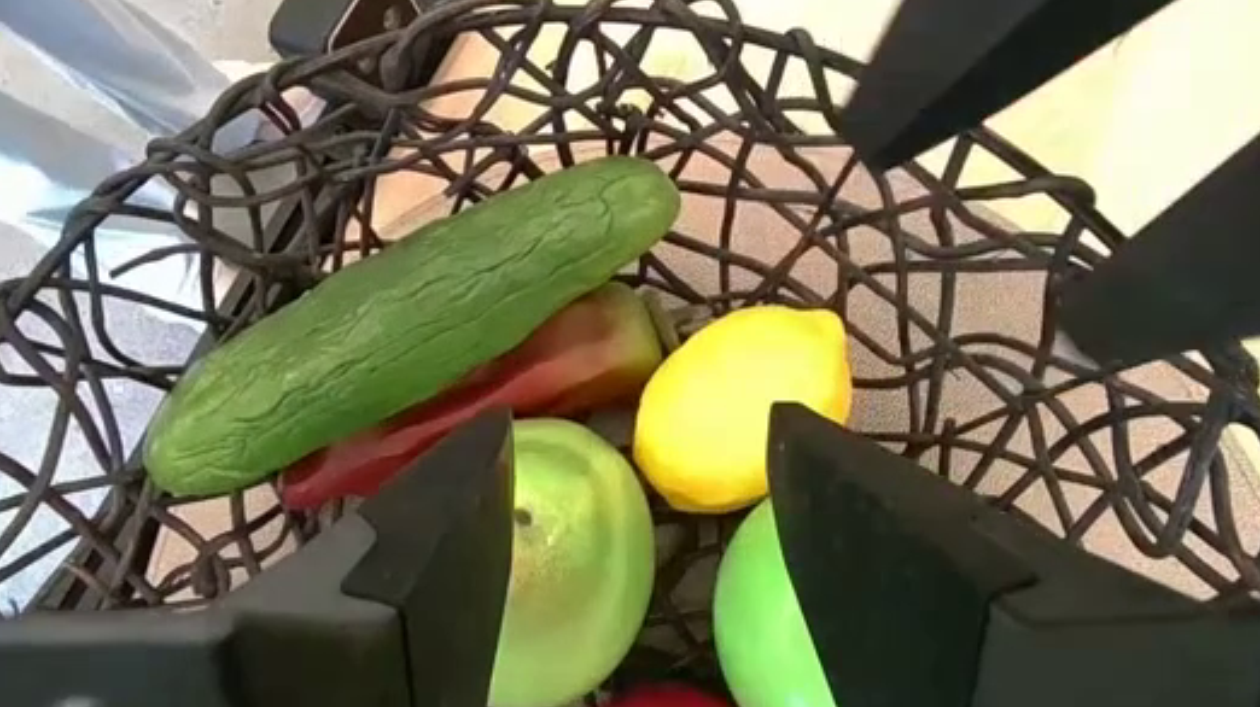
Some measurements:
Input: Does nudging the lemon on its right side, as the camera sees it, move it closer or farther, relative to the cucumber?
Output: closer
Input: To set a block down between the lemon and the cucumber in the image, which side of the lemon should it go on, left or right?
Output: left
